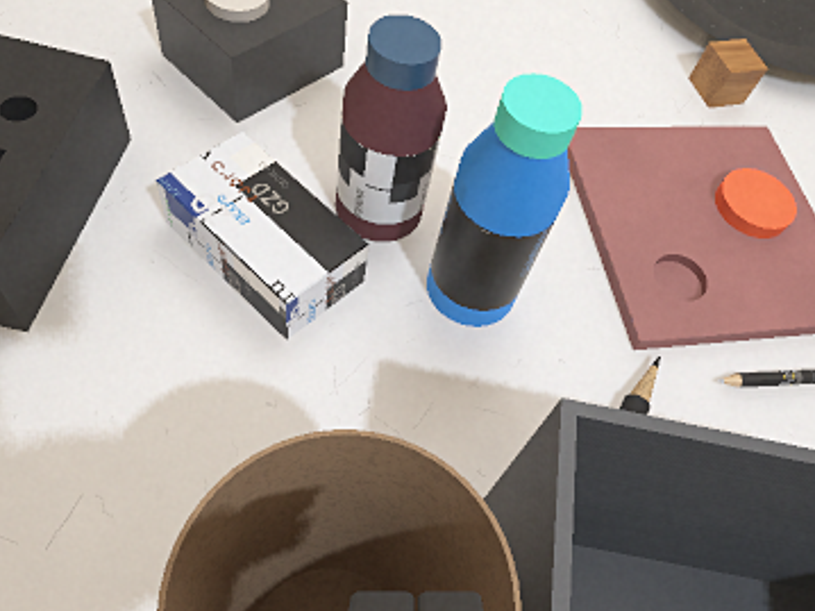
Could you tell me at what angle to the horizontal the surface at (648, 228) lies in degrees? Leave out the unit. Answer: 0
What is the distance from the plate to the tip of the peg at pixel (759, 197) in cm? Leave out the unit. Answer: 0.9
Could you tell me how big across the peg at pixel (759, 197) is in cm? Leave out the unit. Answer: 4.4
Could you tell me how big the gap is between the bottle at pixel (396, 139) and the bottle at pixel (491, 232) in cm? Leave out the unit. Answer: 2.0
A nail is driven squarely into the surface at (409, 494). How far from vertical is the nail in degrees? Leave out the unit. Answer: 86
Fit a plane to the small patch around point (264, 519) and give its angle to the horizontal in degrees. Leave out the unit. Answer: 86
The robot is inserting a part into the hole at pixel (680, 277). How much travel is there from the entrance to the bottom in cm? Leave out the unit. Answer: 0.6
